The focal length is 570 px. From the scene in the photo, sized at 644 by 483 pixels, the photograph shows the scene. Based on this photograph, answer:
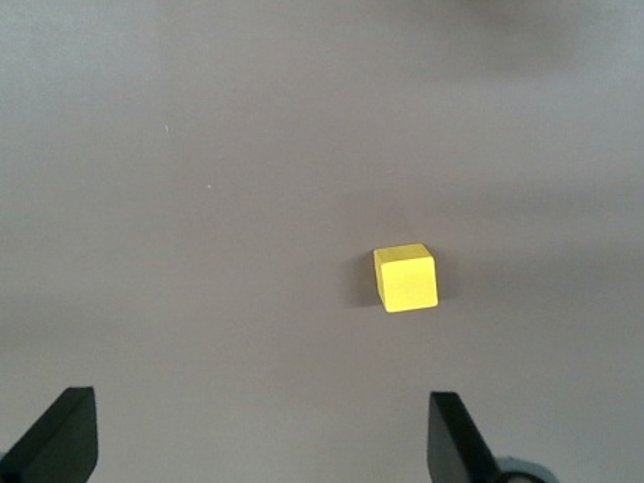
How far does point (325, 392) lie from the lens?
61.7 centimetres

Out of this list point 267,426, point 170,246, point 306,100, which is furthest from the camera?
point 267,426

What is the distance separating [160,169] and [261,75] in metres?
0.133

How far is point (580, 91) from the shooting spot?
21.17 inches

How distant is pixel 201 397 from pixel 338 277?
198 mm

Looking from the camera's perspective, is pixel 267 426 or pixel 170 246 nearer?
pixel 170 246

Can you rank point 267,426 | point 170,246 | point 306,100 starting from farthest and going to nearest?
1. point 267,426
2. point 170,246
3. point 306,100

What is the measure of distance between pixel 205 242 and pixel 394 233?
0.188m

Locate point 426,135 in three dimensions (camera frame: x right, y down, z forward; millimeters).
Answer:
(101, -103, 543)

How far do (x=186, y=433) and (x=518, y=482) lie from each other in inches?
22.53

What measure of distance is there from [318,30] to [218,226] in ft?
0.692

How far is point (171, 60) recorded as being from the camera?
20.14 inches

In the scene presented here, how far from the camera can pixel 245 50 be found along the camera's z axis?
1.681 feet

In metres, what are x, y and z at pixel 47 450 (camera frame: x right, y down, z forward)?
(-0.059, 0.045, 0.123)

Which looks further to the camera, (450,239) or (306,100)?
(450,239)

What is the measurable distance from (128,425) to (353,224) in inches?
12.86

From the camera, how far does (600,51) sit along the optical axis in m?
0.528

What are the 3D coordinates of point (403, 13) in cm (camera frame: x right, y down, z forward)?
(7.5, -21.0, 51.0)

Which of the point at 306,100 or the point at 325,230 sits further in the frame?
the point at 325,230

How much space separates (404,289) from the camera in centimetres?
53.3

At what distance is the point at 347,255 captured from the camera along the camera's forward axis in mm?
574

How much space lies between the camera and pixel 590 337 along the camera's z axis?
2.009ft

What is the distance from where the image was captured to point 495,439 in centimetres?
64.3
